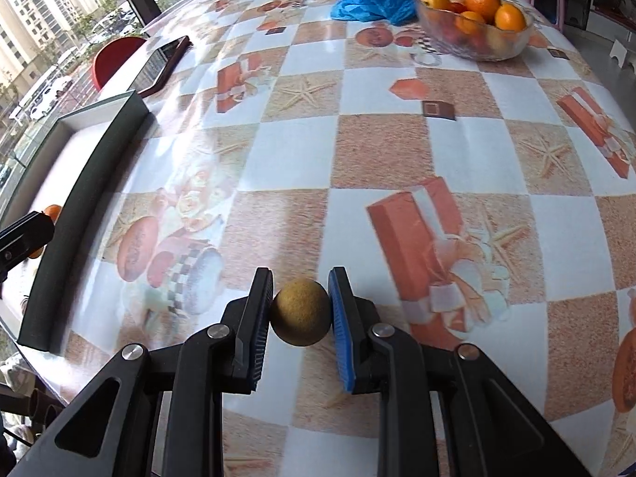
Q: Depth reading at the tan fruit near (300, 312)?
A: around 9.8cm
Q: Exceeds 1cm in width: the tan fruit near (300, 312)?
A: yep
